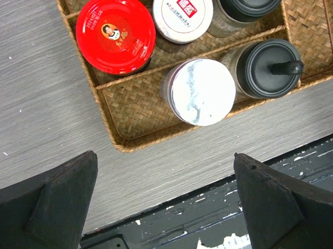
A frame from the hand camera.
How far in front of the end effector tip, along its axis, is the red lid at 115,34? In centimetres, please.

9.9

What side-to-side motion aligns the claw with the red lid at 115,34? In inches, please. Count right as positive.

-1.6

